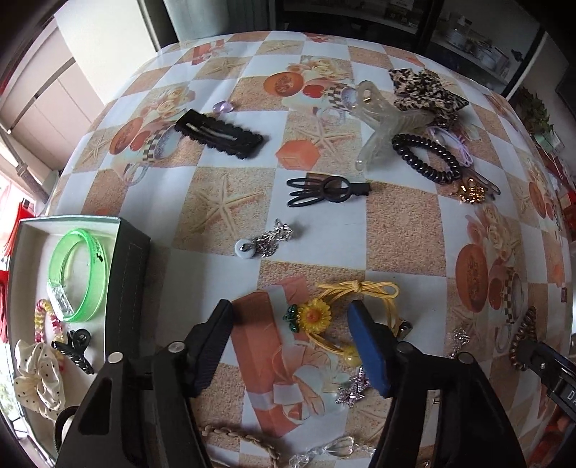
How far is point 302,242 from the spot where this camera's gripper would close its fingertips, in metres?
0.04

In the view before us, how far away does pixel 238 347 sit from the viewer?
116 millimetres

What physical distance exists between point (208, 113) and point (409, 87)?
0.635ft

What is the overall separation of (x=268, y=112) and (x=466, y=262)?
20.3 cm

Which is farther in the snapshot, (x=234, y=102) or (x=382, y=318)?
(x=234, y=102)

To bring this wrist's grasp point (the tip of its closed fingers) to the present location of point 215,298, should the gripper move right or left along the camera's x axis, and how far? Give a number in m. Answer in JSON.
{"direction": "left", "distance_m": 0.044}

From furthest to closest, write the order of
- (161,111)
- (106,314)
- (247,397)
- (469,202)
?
(161,111), (469,202), (247,397), (106,314)

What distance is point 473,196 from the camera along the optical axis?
0.464 feet

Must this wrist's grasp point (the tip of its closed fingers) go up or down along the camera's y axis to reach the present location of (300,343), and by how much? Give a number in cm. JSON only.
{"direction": "down", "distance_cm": 2.0}

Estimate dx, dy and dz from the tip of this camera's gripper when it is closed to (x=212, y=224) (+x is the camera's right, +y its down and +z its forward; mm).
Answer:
(-50, -49, 7)

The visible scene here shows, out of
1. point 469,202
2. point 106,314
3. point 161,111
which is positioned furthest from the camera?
point 161,111

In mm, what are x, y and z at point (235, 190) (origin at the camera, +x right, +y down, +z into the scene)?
(-38, -38, 145)

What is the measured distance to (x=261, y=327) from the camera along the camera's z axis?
120mm

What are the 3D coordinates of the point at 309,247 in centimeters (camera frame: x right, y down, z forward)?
(1.1, 0.1, 13.3)

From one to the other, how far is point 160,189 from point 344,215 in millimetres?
137

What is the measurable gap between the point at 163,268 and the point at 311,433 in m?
0.14

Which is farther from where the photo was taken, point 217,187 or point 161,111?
point 161,111

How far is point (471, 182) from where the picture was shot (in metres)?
0.14

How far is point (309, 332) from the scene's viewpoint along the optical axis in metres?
0.12

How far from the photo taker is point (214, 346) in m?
0.08

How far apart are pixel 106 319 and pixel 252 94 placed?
21.7 centimetres

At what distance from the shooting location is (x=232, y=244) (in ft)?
0.44

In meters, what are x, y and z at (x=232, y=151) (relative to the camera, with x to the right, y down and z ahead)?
(-0.043, -0.071, 0.151)

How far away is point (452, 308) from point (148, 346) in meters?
0.21

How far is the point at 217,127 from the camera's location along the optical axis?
0.16m

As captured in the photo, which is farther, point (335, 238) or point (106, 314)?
point (335, 238)

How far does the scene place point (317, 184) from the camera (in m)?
0.14
